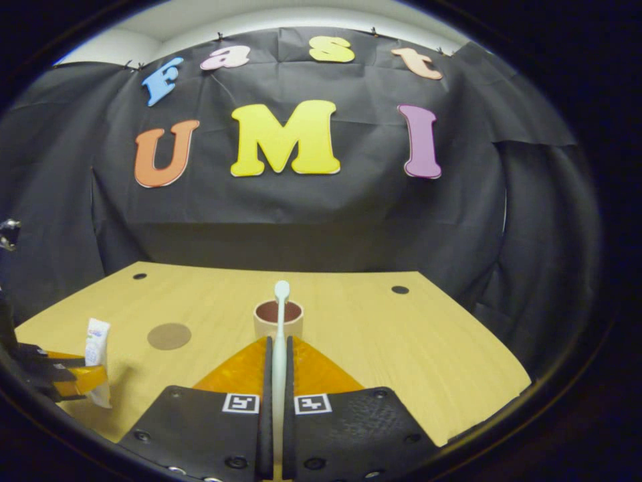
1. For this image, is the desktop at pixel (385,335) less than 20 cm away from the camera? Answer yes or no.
no
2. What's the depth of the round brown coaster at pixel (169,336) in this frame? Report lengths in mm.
about 290 mm
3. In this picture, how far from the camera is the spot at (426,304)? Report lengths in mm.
about 482 mm
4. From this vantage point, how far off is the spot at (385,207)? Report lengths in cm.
about 64.0 cm
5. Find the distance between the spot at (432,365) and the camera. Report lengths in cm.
about 26.8 cm
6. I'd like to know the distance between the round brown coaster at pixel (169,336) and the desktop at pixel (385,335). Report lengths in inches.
about 16.4 in
